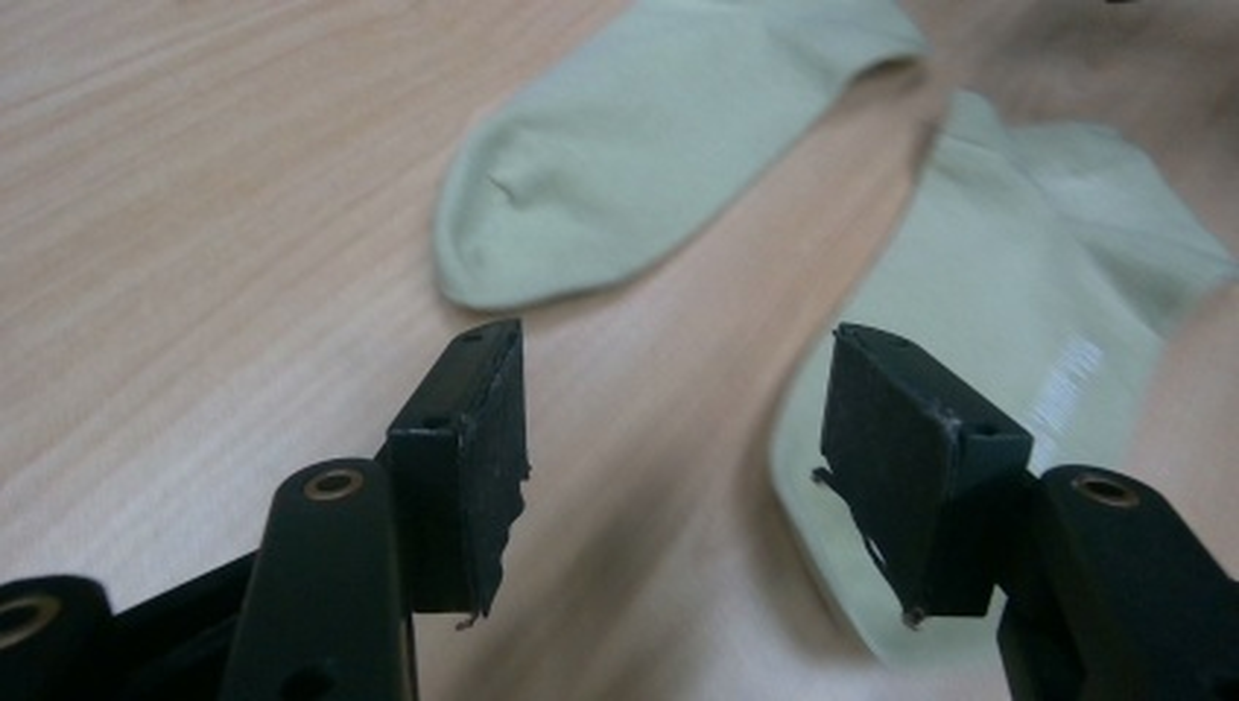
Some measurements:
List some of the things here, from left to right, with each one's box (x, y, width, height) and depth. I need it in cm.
light green sock: [435, 0, 488, 310]; 18.7 cm
light green sock: [771, 93, 468, 573]; 18.6 cm

